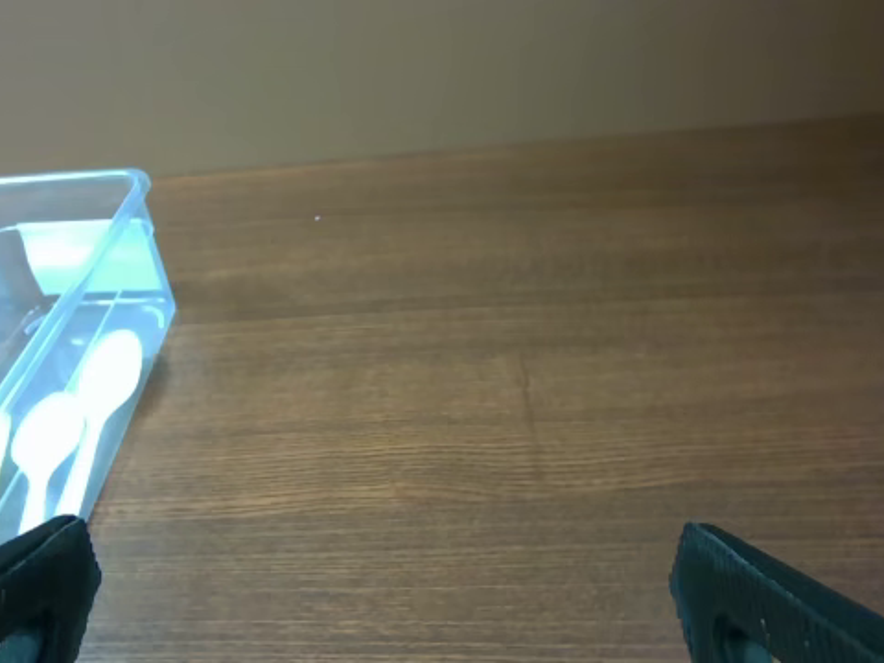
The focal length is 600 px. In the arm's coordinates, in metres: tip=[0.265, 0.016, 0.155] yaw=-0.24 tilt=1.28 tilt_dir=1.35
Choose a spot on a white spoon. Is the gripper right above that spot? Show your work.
White spoon: pixel (113, 369)
Going straight down, the gripper lands: below the picture
Error right in the picture: about -0.173 m
Error up in the picture: about 0.204 m
Picture right, in the arm's axes = (cos(yaw), sin(yaw)) = (cos(-0.24), sin(-0.24)) = (0.971, -0.238)
Picture up, in the arm's axes = (-sin(yaw), cos(yaw)) = (0.238, 0.971)
Move = error right * picture right + error up * picture up = -0.173 * (0.971, -0.238) + 0.204 * (0.238, 0.971) = (-0.119, 0.239) m
New position = tip + move = (0.265, 0.016) + (-0.119, 0.239) = (0.146, 0.255) m
Length of the move = sqrt((-0.119)^2 + 0.239^2) = 0.267 m
Lined up (within 0.02 m)? 0.267 >= 0.02, so no
